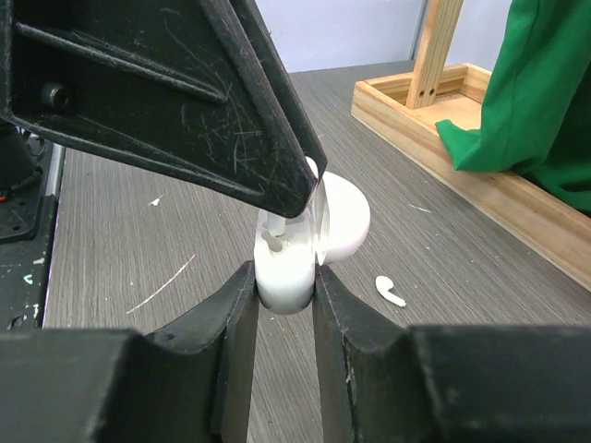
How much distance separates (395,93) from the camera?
0.56m

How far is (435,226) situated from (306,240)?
302mm

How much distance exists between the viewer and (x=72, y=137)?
92mm

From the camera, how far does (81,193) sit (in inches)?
15.96

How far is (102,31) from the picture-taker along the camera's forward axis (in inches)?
3.39

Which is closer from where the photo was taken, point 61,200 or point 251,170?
point 251,170

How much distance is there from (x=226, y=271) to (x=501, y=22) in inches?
26.71

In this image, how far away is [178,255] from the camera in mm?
340

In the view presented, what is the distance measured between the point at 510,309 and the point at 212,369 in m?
0.32

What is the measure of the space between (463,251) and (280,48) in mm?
548

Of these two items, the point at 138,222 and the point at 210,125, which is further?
the point at 138,222

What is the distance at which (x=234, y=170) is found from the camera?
0.322ft

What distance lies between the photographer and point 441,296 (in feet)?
1.03

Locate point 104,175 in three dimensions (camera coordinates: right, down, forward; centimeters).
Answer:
(-22.2, -6.0, 43.0)

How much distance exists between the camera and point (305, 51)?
2.398 ft

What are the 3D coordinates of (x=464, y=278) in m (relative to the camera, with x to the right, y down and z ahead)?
(0.159, 0.048, 0.330)

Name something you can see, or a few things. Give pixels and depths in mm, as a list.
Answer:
- open case [288,278]: 113 mm
